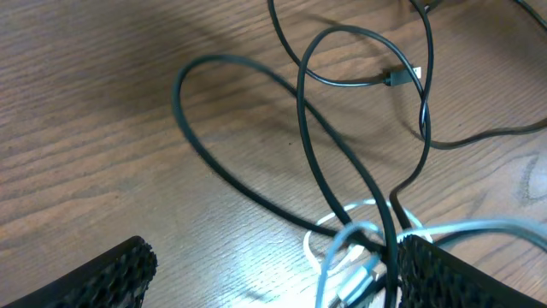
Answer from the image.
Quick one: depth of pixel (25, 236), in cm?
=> 21.2 cm
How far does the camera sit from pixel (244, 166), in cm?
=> 25.0 cm
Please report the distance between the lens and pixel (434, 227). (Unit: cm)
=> 28.2 cm
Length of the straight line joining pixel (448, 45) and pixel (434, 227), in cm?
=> 19.6 cm
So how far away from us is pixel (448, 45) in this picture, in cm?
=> 30.2 cm
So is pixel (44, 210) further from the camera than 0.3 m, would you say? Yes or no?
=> No
